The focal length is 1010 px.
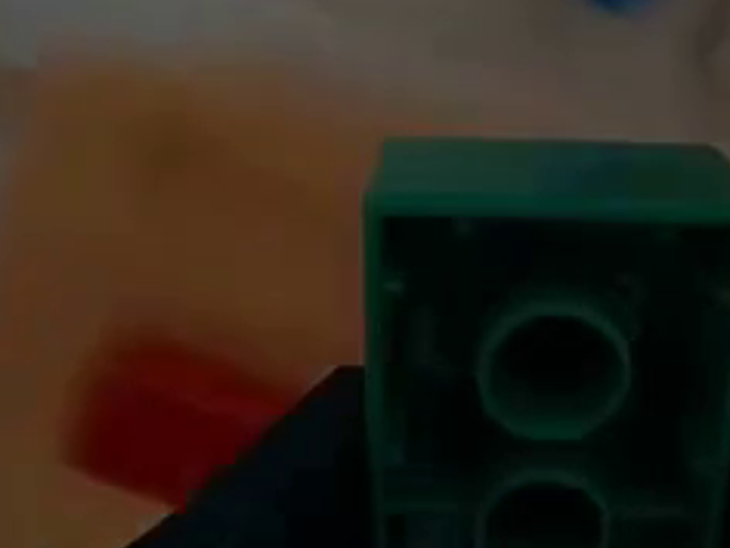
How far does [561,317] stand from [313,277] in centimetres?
19.0

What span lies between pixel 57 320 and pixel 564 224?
0.753ft

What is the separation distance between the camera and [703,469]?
0.083 m

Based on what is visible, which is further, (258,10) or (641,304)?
(258,10)

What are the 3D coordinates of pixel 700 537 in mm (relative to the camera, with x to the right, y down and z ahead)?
(29, 23, 86)

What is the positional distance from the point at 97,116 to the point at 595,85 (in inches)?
5.02

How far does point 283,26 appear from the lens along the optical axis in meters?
0.252

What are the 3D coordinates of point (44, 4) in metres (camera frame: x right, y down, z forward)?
(-0.080, -0.068, 0.257)

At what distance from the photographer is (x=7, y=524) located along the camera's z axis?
307mm

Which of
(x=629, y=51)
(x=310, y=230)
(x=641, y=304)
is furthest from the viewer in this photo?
(x=310, y=230)

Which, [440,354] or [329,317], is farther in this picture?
[329,317]

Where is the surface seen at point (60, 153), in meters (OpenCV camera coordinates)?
(-0.079, -0.032, 0.269)

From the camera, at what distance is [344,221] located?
10.46 inches

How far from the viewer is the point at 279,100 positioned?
257 millimetres

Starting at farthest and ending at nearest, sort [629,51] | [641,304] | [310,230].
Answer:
[310,230], [629,51], [641,304]

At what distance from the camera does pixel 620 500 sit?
0.085 m

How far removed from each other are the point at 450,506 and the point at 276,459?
1.6 centimetres

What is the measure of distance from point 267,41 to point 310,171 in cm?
3.5

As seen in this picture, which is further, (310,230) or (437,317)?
(310,230)

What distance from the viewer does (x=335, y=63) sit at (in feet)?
0.830

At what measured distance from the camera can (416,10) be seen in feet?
0.809

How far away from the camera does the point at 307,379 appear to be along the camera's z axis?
0.921ft

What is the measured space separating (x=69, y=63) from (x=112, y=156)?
2.6 cm
